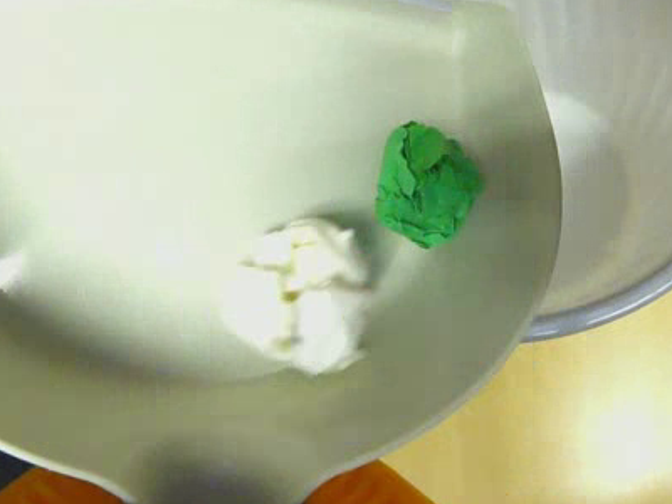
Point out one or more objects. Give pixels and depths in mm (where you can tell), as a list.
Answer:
- white ribbed plastic garbage bin (647, 36)
- green crumpled paper ball (427, 183): 158 mm
- pale plastic dustpan (76, 136)
- white crumpled paper ball (299, 294)

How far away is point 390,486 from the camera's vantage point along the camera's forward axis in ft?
0.360

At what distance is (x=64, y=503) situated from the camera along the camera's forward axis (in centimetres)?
8.9

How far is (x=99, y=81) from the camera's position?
0.439ft

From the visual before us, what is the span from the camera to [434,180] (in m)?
0.158

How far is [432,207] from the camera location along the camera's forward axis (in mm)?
159

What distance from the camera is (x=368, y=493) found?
10.8 centimetres
